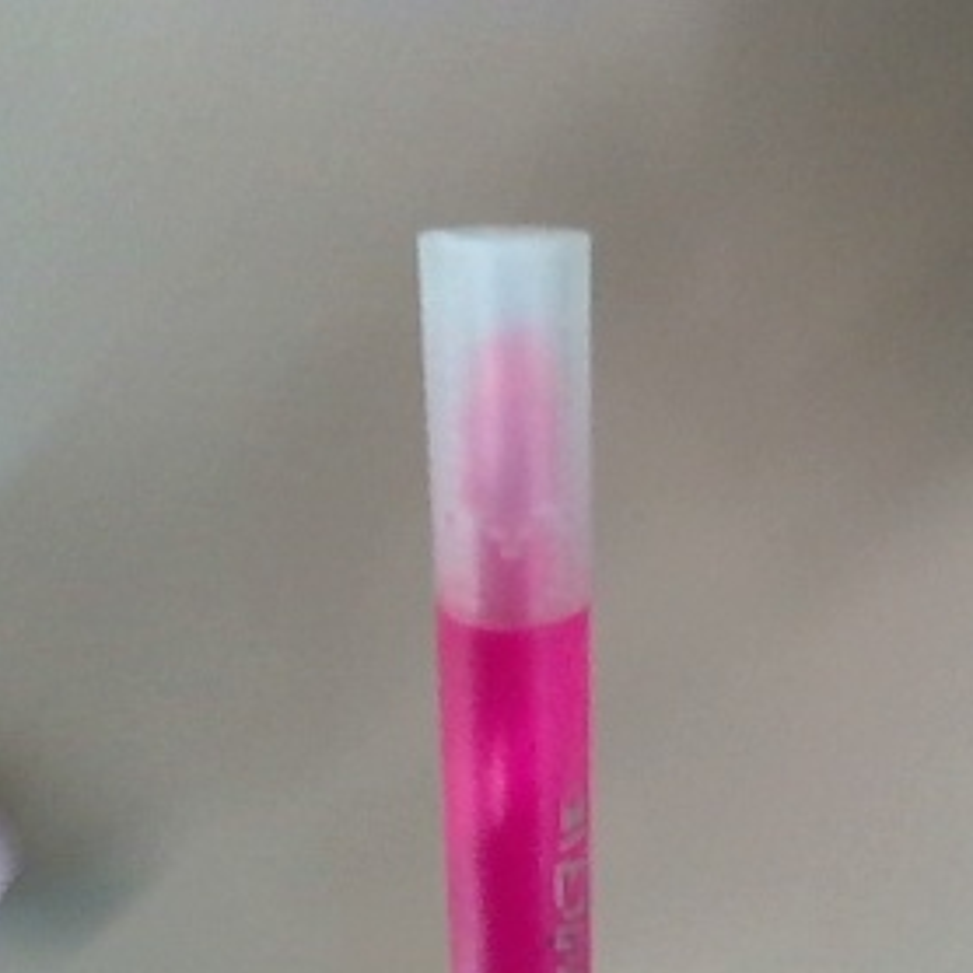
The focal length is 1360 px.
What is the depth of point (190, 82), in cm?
20.2
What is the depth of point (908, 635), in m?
0.275
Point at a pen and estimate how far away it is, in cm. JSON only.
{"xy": [498, 288], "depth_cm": 11.6}
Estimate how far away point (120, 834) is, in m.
0.346
